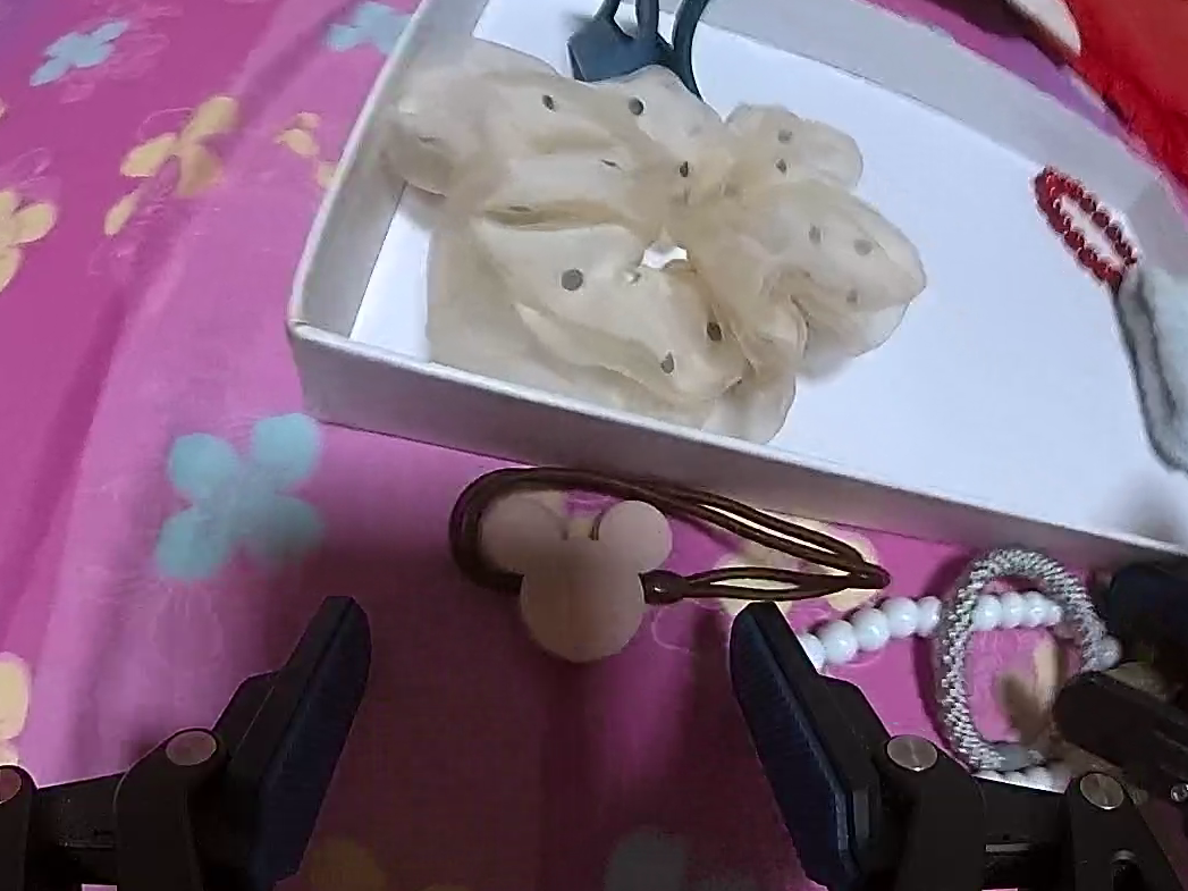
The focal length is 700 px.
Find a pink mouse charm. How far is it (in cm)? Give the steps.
Location: (578, 594)
Endpoints: (565, 660), (578, 516)
Size in pixels = sqrt((578 - 565)^2 + (660 - 516)^2) = 145 px
Actual size ≈ 2.8 cm
Depth = focal length * actual size / size in pixels = 700 * 2.8 / 145 = 13.5 cm
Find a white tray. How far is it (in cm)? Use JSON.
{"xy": [994, 425], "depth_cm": 17.2}
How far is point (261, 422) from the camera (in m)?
0.137
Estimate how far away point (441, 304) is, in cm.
13.8
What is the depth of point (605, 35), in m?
0.186
